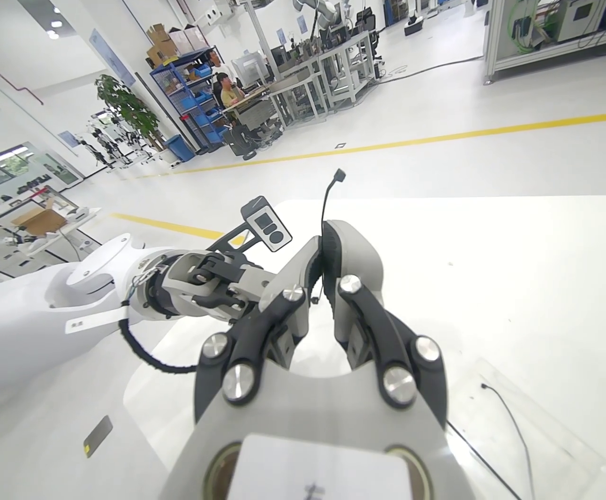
From the lens, the potted plant at x=127, y=102 is about 13.6 feet away.
With the surface at x=385, y=159 set to zero depth, the surface at x=318, y=121 sits at 5.3 feet.
The surface at x=73, y=373 is at a depth of 4.9 feet.
Along the optical axis, the surface at x=82, y=122 lies beyond the surface at x=445, y=70 by 5.2 feet.
The scene depth at the surface at x=339, y=29 is 10.8 feet.
The surface at x=565, y=206 appears at a camera distance of 1.2 feet.
